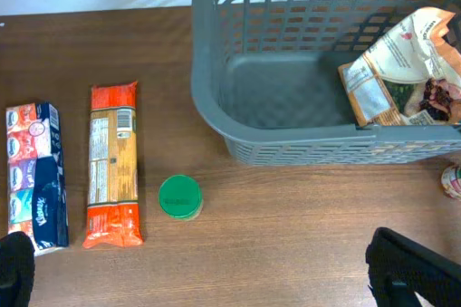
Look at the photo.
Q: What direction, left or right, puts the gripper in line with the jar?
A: left
